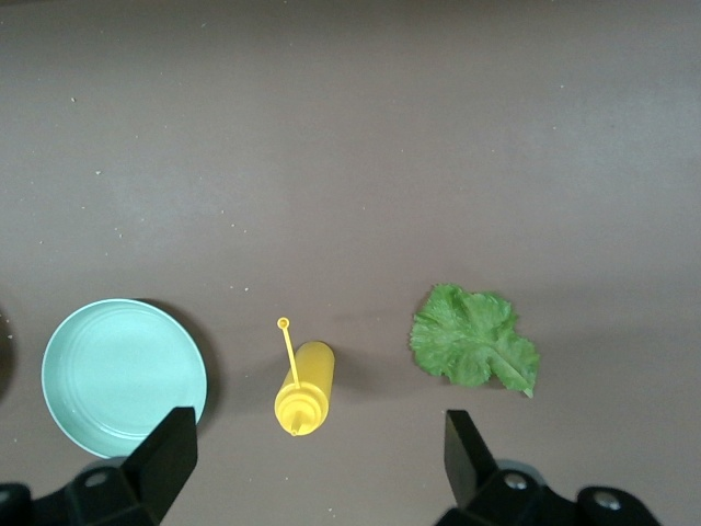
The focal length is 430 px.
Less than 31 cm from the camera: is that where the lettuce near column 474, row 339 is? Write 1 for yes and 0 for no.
0
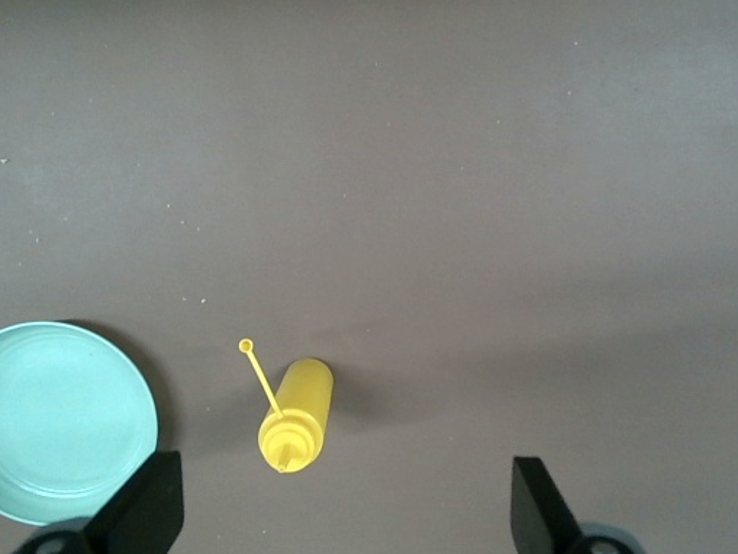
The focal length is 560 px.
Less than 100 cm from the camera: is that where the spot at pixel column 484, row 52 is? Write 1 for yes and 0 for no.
1
